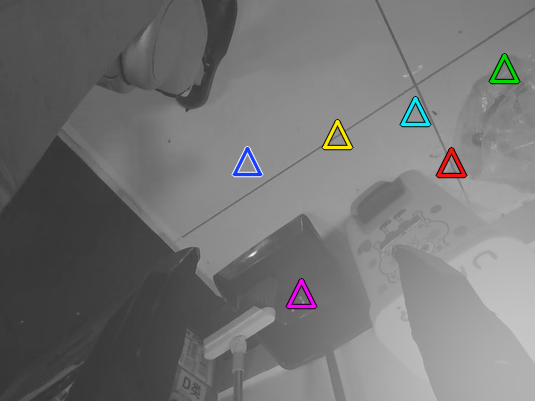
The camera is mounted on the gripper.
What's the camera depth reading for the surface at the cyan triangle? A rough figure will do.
62 centimetres
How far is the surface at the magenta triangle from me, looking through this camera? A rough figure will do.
79 centimetres
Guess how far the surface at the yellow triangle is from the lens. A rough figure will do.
65 centimetres
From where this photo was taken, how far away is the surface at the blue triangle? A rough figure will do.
67 centimetres
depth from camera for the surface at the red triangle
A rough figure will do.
66 centimetres
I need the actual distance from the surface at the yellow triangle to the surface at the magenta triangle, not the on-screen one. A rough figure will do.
38 centimetres
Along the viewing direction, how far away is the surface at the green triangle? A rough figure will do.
58 centimetres
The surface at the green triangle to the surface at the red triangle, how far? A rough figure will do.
18 centimetres
